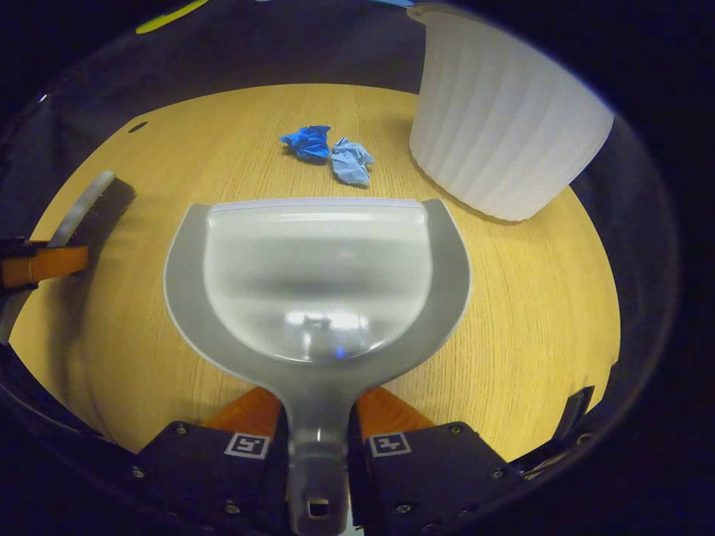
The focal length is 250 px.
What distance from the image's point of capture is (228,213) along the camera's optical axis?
0.167 meters

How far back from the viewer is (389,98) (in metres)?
0.336

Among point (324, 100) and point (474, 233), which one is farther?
point (324, 100)

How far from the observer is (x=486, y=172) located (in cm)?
16.8

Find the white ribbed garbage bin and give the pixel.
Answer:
(500, 126)

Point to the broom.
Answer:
(87, 208)

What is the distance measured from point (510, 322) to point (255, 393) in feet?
0.652

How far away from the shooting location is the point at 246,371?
10.9cm

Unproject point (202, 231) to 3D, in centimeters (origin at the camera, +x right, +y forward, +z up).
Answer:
(-12.0, 15.7, 3.4)

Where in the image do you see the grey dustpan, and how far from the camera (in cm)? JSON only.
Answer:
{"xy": [318, 275], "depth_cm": 16.1}

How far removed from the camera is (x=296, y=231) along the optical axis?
0.172m

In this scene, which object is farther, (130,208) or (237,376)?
(130,208)

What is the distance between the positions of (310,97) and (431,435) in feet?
1.558

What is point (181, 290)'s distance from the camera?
12.0cm

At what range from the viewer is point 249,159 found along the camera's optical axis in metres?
0.214

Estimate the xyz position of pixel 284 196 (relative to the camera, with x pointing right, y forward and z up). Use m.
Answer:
(-0.063, 0.196, 0.073)

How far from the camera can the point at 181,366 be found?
119 mm

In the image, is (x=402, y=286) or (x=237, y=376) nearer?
(x=237, y=376)

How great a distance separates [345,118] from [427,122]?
5.73 inches

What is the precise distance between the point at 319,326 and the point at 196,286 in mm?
91
